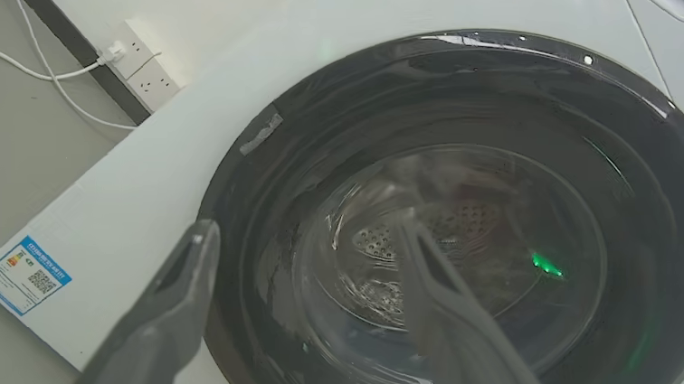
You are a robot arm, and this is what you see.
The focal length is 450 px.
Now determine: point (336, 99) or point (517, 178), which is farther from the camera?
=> point (517, 178)
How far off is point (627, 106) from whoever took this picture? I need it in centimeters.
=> 36.1 centimeters
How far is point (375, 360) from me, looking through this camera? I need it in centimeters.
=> 53.4 centimeters
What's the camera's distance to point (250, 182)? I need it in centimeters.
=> 39.8 centimeters
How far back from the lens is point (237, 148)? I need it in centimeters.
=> 38.3 centimeters
